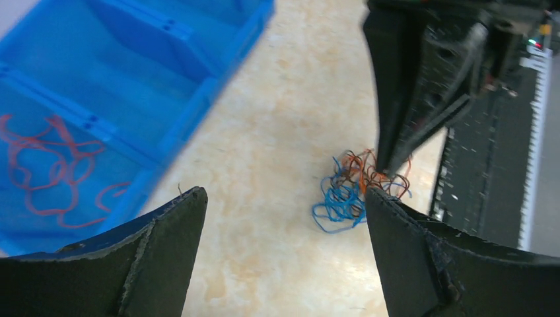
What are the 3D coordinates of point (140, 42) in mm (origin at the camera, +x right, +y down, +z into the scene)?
(-217, -175, 428)

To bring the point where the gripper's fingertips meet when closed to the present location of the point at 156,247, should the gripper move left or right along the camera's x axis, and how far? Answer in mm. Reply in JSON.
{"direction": "left", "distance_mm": 42}

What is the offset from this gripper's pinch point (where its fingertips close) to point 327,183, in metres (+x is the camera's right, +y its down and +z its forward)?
(0.061, 0.016, 0.263)

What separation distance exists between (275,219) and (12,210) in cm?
33.1

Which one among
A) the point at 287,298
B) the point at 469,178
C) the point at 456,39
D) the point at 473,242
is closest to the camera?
the point at 473,242

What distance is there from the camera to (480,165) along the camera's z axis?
415 mm

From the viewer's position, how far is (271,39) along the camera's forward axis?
482mm

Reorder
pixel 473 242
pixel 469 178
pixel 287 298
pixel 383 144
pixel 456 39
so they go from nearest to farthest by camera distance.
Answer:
pixel 473 242 → pixel 456 39 → pixel 383 144 → pixel 287 298 → pixel 469 178

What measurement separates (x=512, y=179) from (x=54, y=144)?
2.220 ft

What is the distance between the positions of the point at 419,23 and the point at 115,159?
0.43 meters

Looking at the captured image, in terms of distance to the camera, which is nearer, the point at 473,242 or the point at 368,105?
the point at 473,242

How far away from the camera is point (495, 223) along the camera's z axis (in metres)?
0.39

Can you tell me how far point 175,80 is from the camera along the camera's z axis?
45.7cm

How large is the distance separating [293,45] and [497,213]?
39.7 centimetres

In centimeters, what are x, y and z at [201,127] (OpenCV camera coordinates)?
(-12.8, -4.7, 43.7)

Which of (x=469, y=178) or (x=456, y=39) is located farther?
(x=469, y=178)

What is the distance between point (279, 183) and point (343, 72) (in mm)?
210

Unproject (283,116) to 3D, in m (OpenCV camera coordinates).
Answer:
(-0.002, -0.065, 0.442)

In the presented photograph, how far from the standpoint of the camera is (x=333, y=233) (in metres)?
0.39

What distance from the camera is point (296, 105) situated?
44.7cm

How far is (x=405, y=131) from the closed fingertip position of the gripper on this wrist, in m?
0.09

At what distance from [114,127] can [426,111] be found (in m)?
0.32

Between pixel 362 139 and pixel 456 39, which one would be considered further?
pixel 362 139

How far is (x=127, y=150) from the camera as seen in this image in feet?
1.09

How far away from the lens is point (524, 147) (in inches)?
16.50

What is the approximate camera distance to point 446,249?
7.4 centimetres

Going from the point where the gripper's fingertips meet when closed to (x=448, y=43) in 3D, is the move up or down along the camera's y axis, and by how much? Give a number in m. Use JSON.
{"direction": "up", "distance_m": 0.072}
